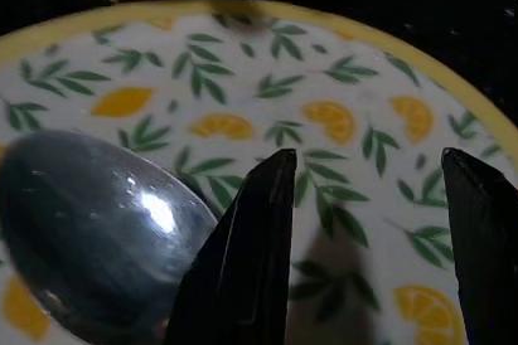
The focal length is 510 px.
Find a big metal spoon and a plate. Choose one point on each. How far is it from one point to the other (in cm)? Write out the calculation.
Big metal spoon: pixel (101, 232), depth ≈ 12.3 cm
Plate: pixel (345, 88), depth ≈ 17.8 cm
Difference in the image plane ≈ 7.2 cm
Depth difference = 17.8 - 12.3 = 5.5 cm
Total distance = √(difference in the image plane² + depth difference²) = √(7.2² + 5.5²) = 9.1 cm
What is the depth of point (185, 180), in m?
0.149
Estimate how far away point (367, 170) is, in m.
0.154
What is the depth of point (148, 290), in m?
0.118
